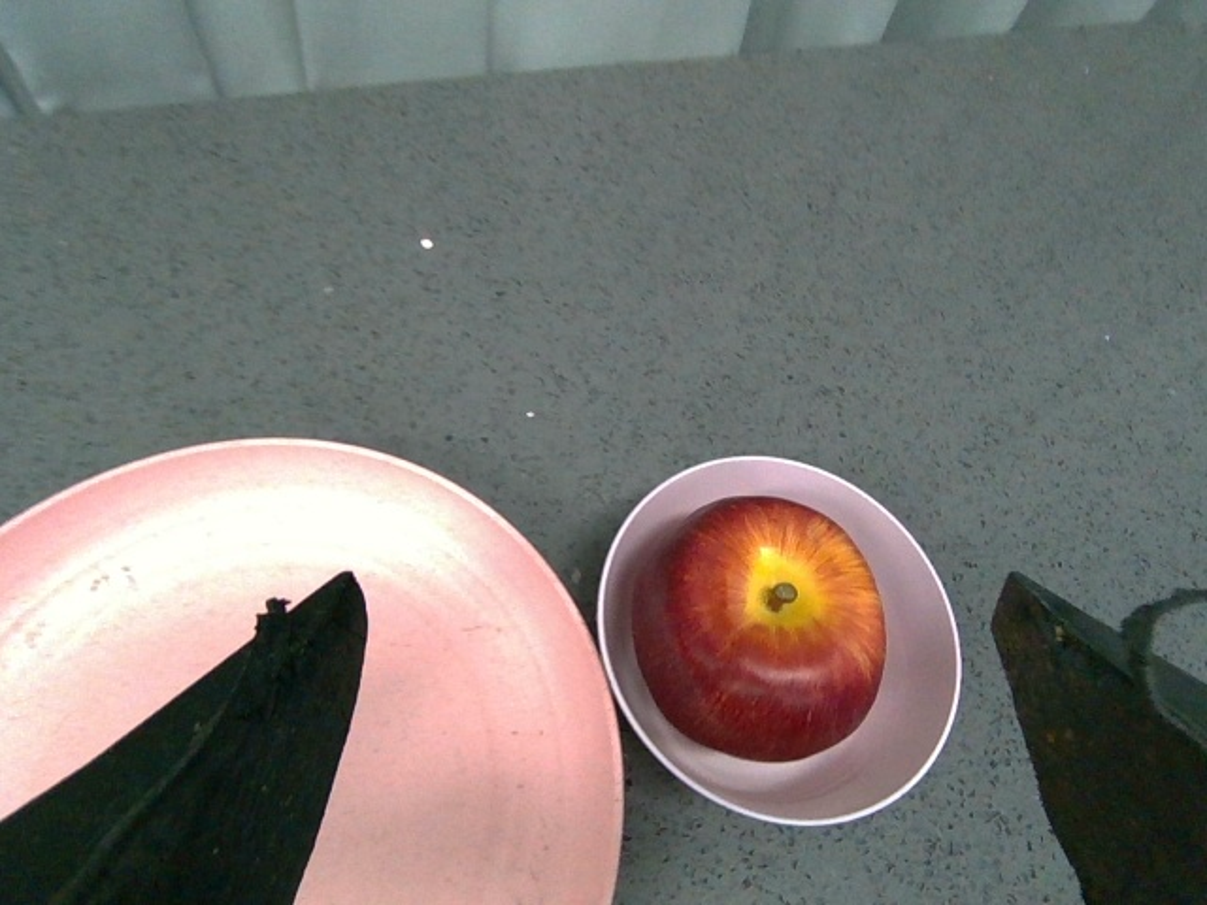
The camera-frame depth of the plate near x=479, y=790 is 238 millimetres.
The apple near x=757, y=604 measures 73 millimetres across.
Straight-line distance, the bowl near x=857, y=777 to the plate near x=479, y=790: 119 millimetres.
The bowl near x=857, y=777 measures 120 millimetres across.
